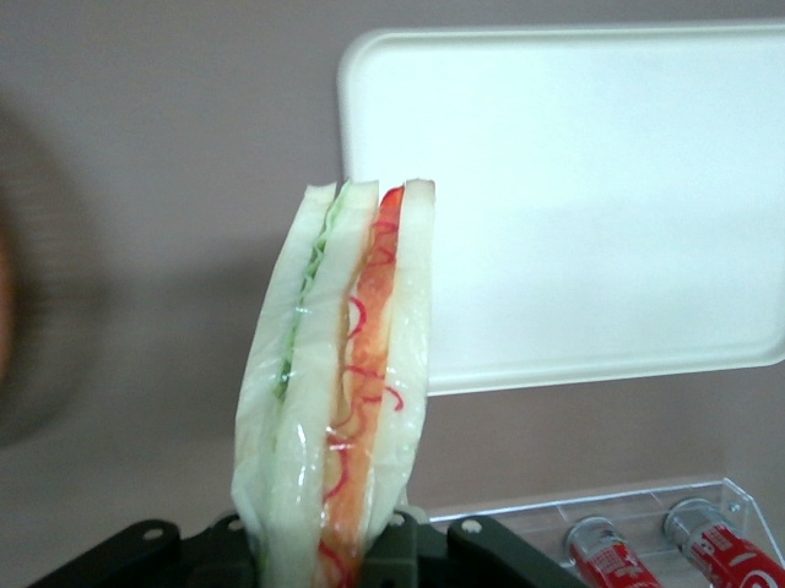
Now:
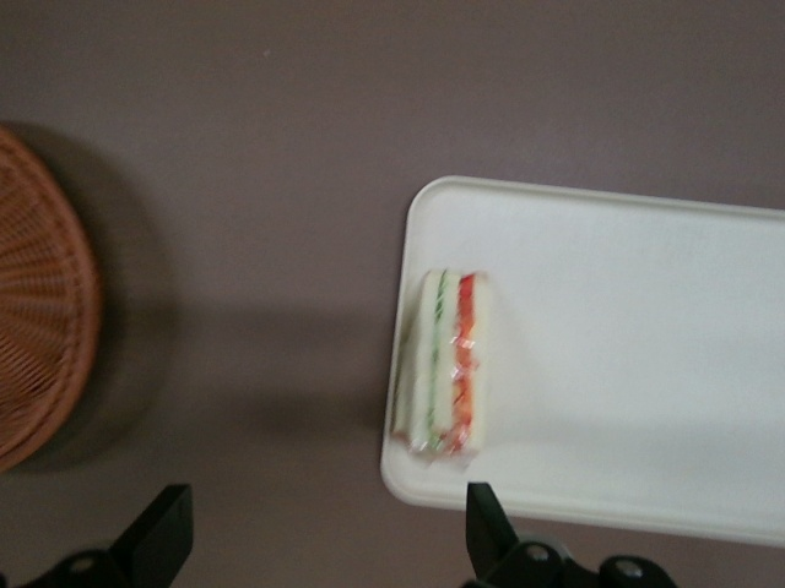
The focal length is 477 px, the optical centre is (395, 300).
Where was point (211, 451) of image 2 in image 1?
[178, 389]
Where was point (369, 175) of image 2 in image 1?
[290, 46]
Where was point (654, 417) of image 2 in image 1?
[627, 266]
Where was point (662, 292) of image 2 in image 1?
[624, 134]
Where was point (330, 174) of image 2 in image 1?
[243, 51]
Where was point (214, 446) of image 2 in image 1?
[180, 384]
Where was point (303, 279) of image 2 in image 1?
[238, 183]
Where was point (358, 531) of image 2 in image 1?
hidden
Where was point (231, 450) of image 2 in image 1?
[199, 384]
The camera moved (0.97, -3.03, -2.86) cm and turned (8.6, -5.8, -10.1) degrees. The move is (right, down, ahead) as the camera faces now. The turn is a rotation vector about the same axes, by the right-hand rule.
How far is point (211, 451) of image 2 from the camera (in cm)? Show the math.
In image 1: (178, 389)
Lens distortion: small
Without the rotation = (178, 389) rotated by (-8.6, 5.8, 10.1) degrees = (209, 424)
Shift in y = 424 − 451 = -27 px
Pixels from centre = 424 − 300 = 124 px
Depth = (focal length × move down − pixels from centre × move ahead) / shift = (477 × (-3.03) − 124 × (-2.86)) / (-27) = (-1445.31 − (-354.64)) / (-27) = -1090.67 / (-27) = 40.4 cm
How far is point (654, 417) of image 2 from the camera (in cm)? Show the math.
In image 1: (627, 266)
Lens distortion: small
Without the rotation = (627, 266) rotated by (-8.6, 5.8, 10.1) degrees = (688, 386)
Shift in x = 688 − 654 = 34 px
Pixels from centre = 688 − 395 = 293 px
Depth = (focal length × move right − pixels from centre × move ahead) / shift = (477 × 0.97 − 293 × (-2.86)) / 34 = (462.69 − (-837.98)) / 34 = 1300.67 / 34 = 38.3 cm
